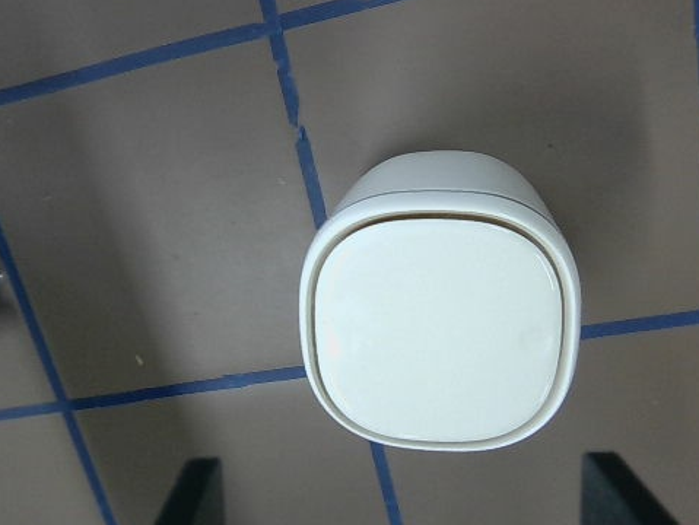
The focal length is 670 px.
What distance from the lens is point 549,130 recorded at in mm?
407

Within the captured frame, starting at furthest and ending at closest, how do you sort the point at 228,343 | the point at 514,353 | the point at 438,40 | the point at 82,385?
the point at 82,385 → the point at 228,343 → the point at 438,40 → the point at 514,353

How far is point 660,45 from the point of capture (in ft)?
1.244

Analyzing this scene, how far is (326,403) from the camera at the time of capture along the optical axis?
13.46 inches

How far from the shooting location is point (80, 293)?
502 mm

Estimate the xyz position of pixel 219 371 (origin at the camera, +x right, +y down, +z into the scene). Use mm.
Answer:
(-97, 81, 508)

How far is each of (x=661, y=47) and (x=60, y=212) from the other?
1.333 feet

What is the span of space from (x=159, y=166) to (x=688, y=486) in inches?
16.93

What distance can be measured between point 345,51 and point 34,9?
20.3cm

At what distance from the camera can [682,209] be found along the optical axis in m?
0.412

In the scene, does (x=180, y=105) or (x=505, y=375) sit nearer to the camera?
(x=505, y=375)

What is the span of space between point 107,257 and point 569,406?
1.126 feet

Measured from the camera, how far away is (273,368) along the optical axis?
500mm

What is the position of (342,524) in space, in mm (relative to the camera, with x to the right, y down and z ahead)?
(-6, 206, 541)

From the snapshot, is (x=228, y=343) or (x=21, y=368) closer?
(x=228, y=343)

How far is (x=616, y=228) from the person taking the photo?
1.385ft

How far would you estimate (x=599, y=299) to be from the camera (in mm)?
441

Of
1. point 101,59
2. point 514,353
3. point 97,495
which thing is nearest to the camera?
point 514,353

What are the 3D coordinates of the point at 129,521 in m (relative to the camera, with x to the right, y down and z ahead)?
(-0.184, 0.216, 0.576)

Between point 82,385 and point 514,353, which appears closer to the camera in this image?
point 514,353

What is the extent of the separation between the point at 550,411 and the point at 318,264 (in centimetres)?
13.0

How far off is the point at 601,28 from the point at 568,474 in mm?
309

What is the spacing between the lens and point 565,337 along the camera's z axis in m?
0.310
